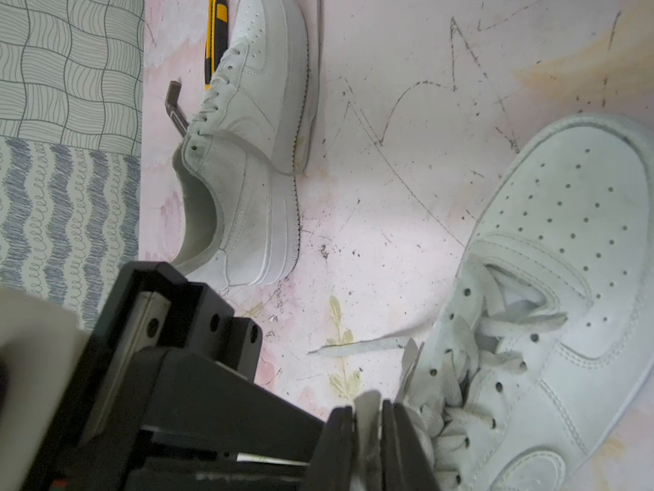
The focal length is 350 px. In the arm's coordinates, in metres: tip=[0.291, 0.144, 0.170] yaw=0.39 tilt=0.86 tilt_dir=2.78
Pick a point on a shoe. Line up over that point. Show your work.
Shoe: pixel (530, 368)
Going straight down, the gripper lands at: (481, 359)
Gap right in the picture ~ 0.016 m
Gap up in the picture ~ -0.005 m
Picture right, in the arm's axes = (cos(yaw), sin(yaw)) = (cos(0.39), sin(0.39)) = (0.925, 0.380)
Picture up, in the arm's axes = (-sin(yaw), cos(yaw)) = (-0.380, 0.925)
Move = gap right * picture right + gap up * picture up = 0.016 * (0.925, 0.380) + (-0.005) * (-0.380, 0.925) = (0.017, 0.001) m
Target = tip + move = (0.291, 0.144) + (0.017, 0.001) = (0.308, 0.145) m
Distance to move = sqrt(0.017**2 + 0.001**2) = 0.017 m
Lined up already (within 0.02 m)? 0.017 < 0.02, so yes
